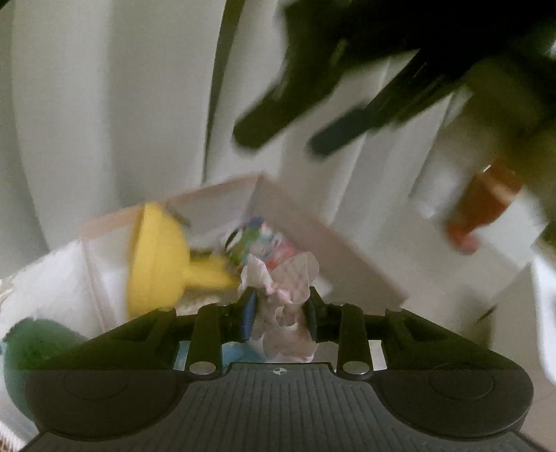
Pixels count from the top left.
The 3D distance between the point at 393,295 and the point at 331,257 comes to 6.6 centimeters.
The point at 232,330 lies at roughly 9.9 centimeters from the camera.
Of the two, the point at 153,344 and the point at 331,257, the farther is the point at 331,257.
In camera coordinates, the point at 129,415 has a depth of 3.6 centimeters.
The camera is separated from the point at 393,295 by 19.4 centimeters.
